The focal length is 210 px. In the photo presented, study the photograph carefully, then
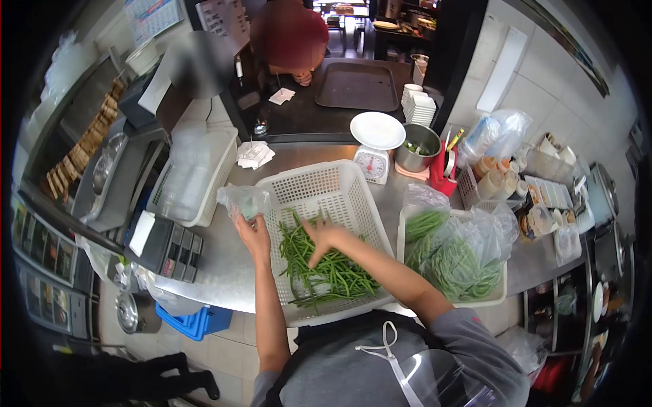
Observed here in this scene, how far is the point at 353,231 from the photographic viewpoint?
0.595 meters

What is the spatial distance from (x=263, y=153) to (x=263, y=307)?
530 mm

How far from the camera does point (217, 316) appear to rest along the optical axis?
923mm

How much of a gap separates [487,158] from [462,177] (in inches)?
5.29

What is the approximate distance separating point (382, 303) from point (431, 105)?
2.052 feet

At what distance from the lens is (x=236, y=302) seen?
50.6cm

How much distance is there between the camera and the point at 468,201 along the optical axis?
583mm

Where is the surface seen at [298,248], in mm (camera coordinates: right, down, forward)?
(-92, 109, 550)

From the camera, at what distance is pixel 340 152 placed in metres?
0.730

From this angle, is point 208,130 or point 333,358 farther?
point 208,130

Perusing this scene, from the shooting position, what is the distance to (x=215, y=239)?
614 millimetres

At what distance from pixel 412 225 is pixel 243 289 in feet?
1.629

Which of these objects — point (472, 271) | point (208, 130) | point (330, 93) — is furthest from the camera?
point (330, 93)

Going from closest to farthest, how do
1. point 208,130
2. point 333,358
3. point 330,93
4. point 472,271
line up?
point 333,358, point 472,271, point 208,130, point 330,93

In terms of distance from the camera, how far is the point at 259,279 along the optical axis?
1.291 ft

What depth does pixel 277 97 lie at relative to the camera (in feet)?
2.680

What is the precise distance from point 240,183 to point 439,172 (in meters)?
0.683

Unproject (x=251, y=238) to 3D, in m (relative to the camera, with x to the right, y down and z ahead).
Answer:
(-0.172, 0.067, 0.417)

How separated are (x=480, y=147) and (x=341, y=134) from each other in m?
0.496

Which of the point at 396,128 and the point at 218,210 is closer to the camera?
the point at 396,128

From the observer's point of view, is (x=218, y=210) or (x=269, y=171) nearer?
(x=218, y=210)

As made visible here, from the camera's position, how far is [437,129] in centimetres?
64.3

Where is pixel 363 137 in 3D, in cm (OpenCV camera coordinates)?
(8.3, -18.7, 53.5)
